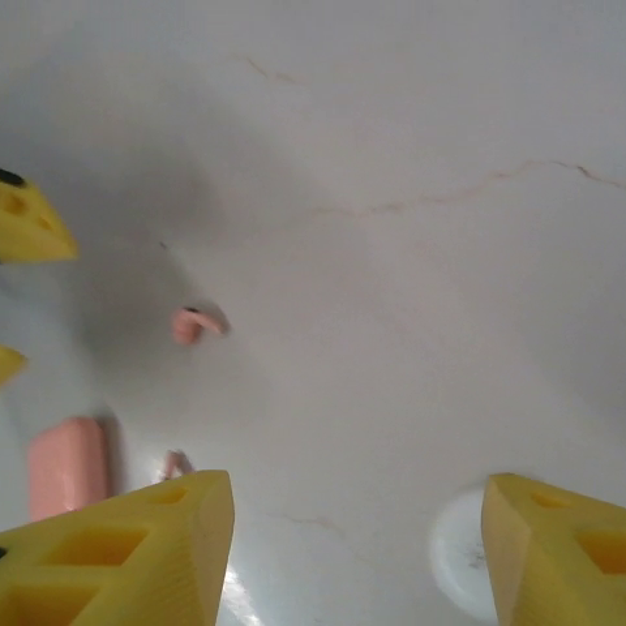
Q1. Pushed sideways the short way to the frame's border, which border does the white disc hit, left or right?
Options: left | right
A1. right

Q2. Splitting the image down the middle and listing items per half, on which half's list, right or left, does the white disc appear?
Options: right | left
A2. right

